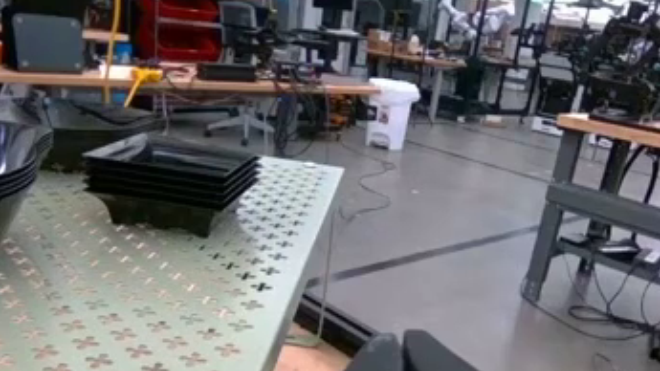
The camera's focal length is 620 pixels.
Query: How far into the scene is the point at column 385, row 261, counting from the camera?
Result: Its depth is about 114.2 inches.
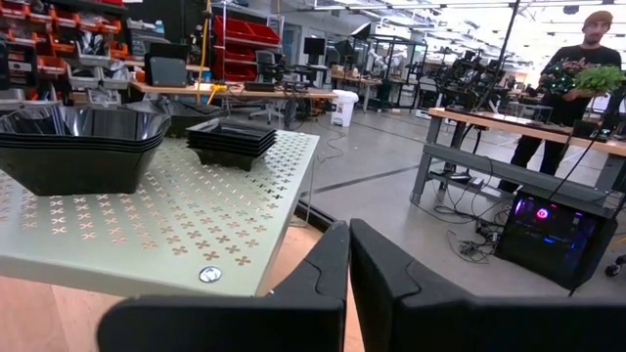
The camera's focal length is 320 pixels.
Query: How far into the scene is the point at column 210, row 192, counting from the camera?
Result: Its depth is about 8.7 inches.
